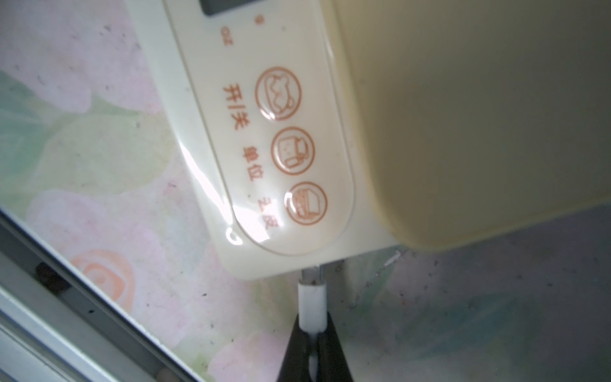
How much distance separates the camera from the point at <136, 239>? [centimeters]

9.0 cm

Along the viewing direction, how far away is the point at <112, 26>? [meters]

0.073 m

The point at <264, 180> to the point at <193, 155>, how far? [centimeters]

2.2 cm

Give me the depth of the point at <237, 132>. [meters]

0.061 m

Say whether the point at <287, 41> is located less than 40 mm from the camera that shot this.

nope

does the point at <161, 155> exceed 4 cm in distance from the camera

yep

